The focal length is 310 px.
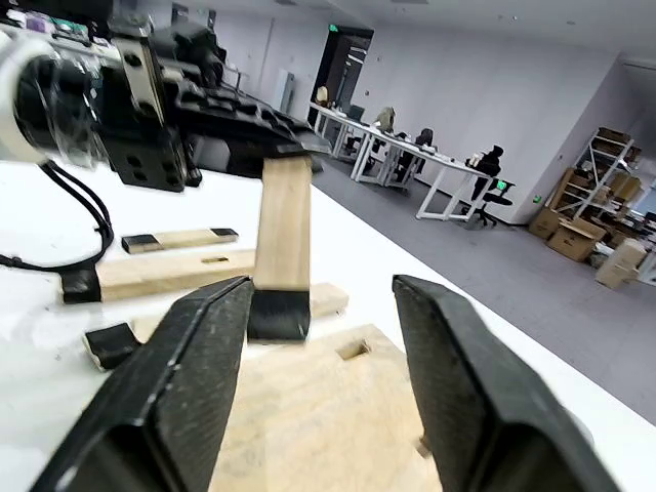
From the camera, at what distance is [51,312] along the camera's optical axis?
246mm

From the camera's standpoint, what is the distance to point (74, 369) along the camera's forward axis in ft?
0.701

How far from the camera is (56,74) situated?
163 millimetres

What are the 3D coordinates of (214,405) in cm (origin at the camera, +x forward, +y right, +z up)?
(7.1, -2.5, -3.2)

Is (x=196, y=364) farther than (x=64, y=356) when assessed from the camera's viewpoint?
No

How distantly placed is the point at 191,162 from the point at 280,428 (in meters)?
0.175

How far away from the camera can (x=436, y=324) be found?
70 millimetres

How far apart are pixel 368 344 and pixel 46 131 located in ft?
0.893

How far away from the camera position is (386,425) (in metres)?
0.219

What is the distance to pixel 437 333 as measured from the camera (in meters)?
0.069

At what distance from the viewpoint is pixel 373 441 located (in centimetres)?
20.6

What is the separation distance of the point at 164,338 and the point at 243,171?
0.159 m

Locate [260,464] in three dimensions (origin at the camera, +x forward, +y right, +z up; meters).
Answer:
(0.173, -0.035, -0.110)

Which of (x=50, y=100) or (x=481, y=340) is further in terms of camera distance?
(x=50, y=100)

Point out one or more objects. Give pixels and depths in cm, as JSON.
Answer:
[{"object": "board", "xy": [306, 411], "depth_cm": 20.9}, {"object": "cap", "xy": [279, 313], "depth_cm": 14.8}]

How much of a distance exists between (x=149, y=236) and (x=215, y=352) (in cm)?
32.3

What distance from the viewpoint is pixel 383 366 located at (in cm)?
26.9

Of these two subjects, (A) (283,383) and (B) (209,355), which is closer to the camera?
(B) (209,355)
